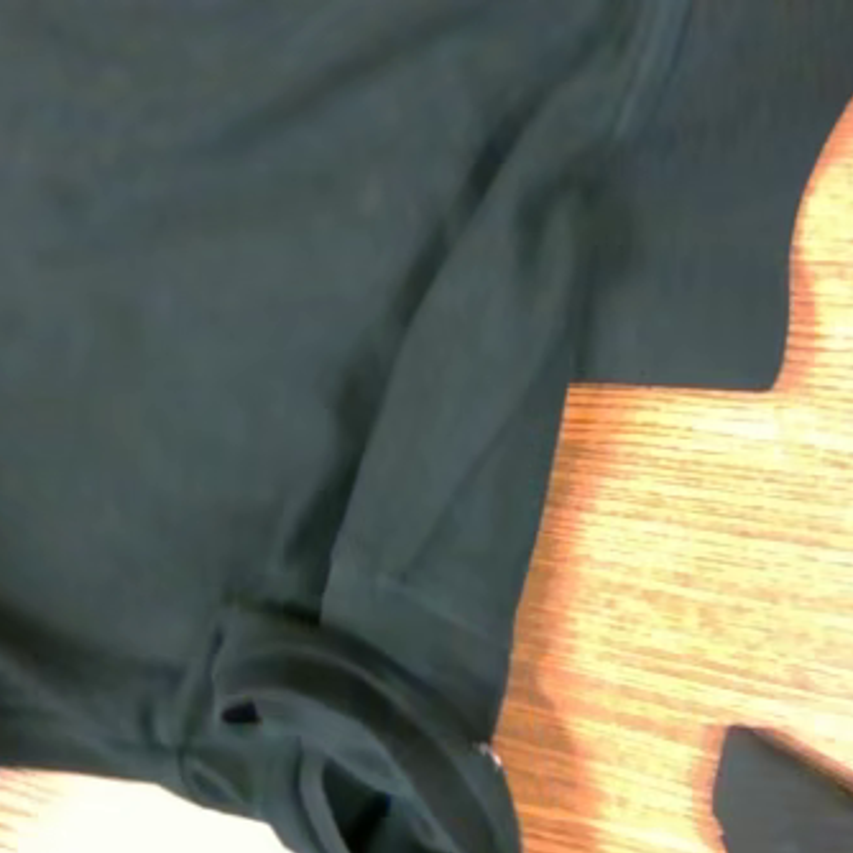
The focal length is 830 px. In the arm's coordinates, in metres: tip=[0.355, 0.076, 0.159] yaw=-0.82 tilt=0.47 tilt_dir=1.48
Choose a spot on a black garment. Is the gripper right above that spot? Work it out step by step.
Black garment: pixel (90, 305)
Where the gripper would land: (532, 534)
Error right in the picture ≈ -0.164 m
Error up in the picture ≈ 0.072 m
Picture right, in the arm's axes = (cos(yaw), sin(yaw)) = (cos(-0.82), sin(-0.82)) = (0.682, -0.731)
Picture up, in the arm's axes = (-sin(yaw), cos(yaw)) = (0.731, 0.682)
Move = error right * picture right + error up * picture up = -0.164 * (0.682, -0.731) + 0.072 * (0.731, 0.682) = (-0.059, 0.169) m
Target = tip + move = (0.355, 0.076) + (-0.059, 0.169) = (0.296, 0.245) m
Distance to move = sqrt((-0.059)^2 + 0.169^2) = 0.179 m
Lined up (within 0.02 m)? 0.179 >= 0.02, so no
